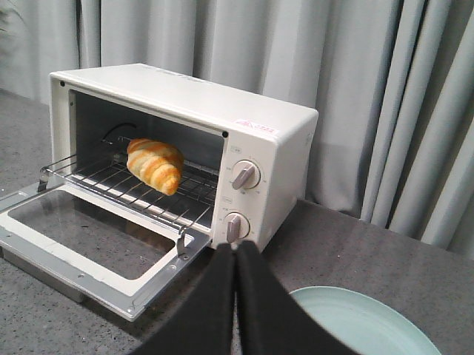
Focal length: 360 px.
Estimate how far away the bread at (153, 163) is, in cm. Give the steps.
True size ≈ 6.9 cm
Edges: (147, 184), (160, 142)
Size in the image = sqrt((160 - 147)^2 + (184 - 142)^2) = 44 px
Depth = focal length * true size / size in the image = 360 * 6.9 / 44 = 56.5 cm
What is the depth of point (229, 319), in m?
0.073
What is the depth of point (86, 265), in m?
0.426
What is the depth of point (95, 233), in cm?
53.6
